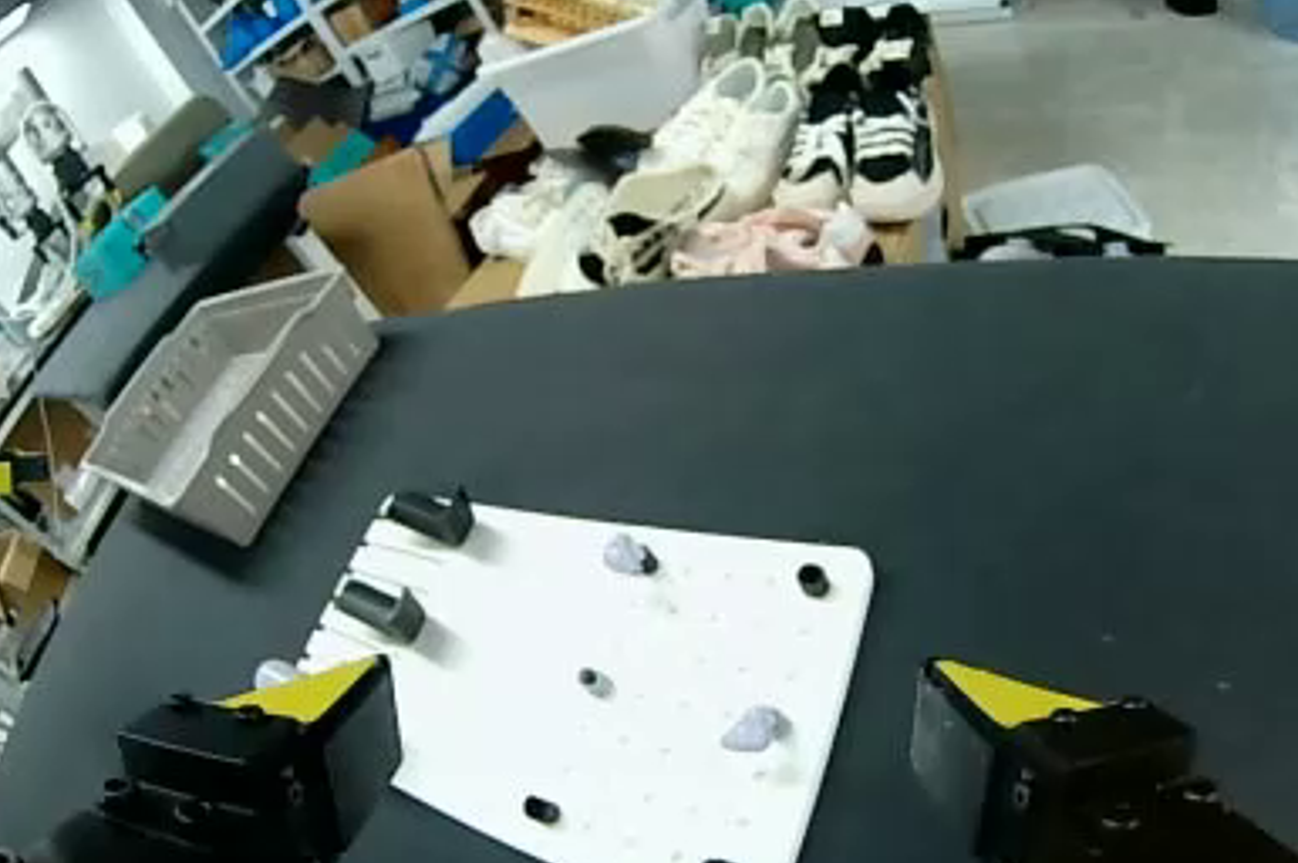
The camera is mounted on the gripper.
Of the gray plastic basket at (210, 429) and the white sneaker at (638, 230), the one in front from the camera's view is the gray plastic basket.
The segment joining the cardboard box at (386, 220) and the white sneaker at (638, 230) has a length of 102.9 centimetres.
